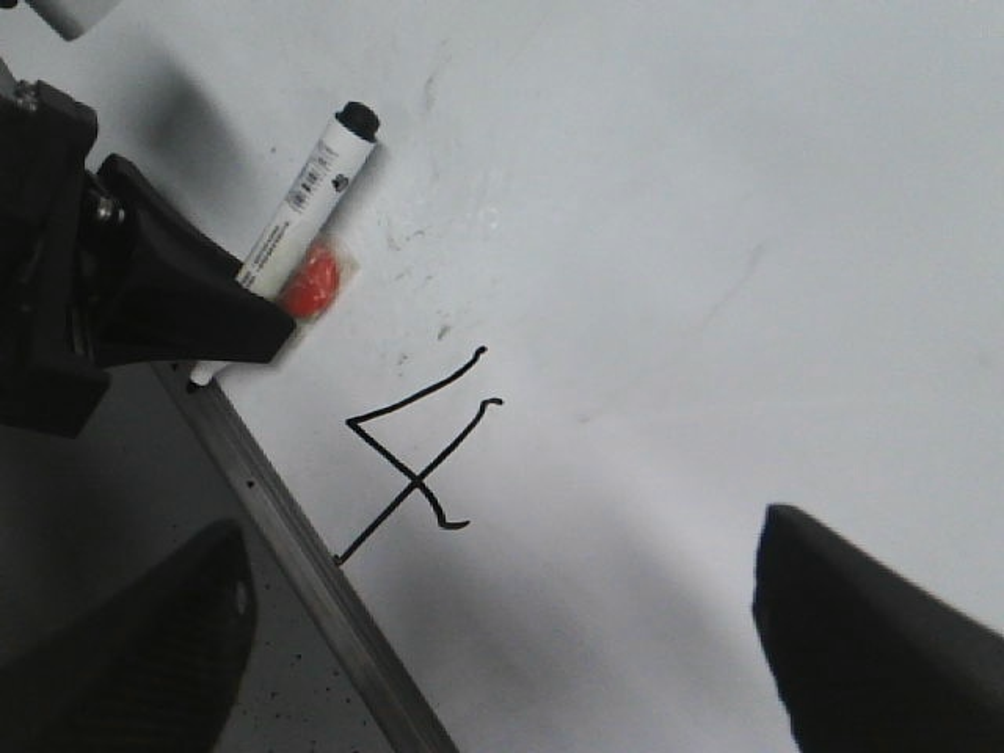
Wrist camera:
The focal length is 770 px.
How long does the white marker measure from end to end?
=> About 0.075 m.
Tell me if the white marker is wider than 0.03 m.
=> No.
